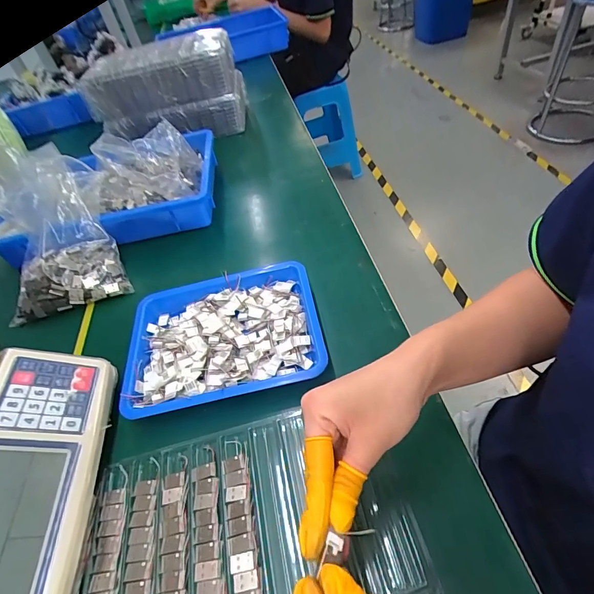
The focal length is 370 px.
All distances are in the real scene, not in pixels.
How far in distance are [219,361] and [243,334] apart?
50 millimetres

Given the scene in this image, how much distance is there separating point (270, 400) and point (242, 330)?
107 mm

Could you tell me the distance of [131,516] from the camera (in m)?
0.32

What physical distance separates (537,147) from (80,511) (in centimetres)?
222.0

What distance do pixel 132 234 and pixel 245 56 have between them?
909 mm

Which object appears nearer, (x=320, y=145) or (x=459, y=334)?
(x=459, y=334)

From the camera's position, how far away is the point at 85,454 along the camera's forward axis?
1.122ft

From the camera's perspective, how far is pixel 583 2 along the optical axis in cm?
155.9

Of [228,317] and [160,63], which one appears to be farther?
[160,63]

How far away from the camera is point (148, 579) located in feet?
0.95

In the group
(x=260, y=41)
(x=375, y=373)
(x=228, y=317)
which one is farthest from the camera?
(x=260, y=41)

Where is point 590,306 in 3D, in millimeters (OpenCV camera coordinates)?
(196, 6, 251)

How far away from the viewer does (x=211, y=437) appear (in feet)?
1.19

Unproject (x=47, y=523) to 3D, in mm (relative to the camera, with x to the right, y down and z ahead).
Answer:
(-201, 182, 301)

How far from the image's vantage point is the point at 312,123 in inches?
80.54

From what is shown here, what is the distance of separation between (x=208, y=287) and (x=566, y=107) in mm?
2279

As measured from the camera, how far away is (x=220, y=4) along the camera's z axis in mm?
1890

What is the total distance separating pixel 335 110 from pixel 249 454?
6.203ft

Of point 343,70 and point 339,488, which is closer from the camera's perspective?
point 339,488

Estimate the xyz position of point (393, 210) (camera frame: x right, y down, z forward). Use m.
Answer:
(0.463, -0.414, 1.795)

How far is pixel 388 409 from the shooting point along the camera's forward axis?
0.785ft

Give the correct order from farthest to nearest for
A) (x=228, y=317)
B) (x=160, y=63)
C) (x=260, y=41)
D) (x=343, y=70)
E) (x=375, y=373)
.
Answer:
(x=343, y=70) > (x=260, y=41) > (x=160, y=63) > (x=228, y=317) > (x=375, y=373)

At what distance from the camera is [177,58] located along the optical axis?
73.5cm
